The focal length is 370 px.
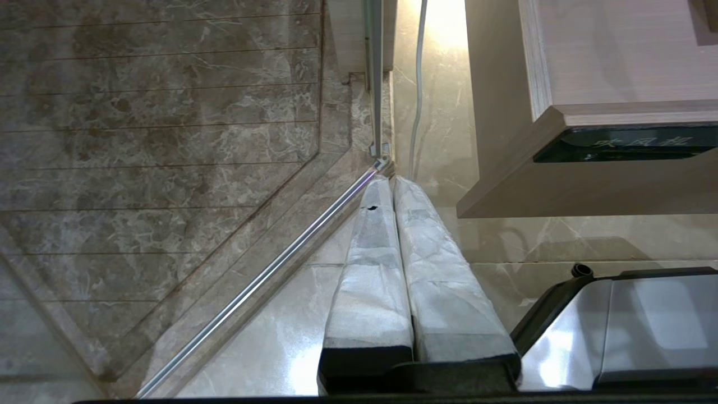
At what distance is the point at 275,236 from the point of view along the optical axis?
1.896 feet

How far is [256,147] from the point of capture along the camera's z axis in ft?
2.057

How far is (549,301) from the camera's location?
1.220ft

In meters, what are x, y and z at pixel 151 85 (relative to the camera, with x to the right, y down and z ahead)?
(-0.380, -0.223, 0.670)

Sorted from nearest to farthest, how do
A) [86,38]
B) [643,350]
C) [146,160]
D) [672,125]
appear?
[672,125], [643,350], [146,160], [86,38]

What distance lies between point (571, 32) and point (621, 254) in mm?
371

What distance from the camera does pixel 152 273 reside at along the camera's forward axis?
0.583 metres

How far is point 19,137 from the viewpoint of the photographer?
2.171ft

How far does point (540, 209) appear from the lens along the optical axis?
35.2 centimetres

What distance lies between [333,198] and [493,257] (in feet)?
0.898

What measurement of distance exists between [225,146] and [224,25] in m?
0.253

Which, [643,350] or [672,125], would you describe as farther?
[643,350]

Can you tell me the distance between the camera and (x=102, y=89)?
2.211ft

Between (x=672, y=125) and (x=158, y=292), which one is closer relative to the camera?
(x=672, y=125)

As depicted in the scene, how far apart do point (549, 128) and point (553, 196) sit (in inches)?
5.08

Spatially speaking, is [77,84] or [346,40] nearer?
[346,40]

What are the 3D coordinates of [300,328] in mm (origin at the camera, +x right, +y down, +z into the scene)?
(-88, 189, 566)

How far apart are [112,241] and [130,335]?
156mm

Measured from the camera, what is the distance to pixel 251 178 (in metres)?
0.613

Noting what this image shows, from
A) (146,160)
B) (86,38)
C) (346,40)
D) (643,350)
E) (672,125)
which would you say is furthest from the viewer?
(86,38)

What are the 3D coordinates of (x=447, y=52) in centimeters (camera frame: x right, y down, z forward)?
(16.7, -28.5, 67.2)

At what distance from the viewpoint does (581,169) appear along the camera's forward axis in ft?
0.760

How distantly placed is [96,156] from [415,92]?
1.889ft
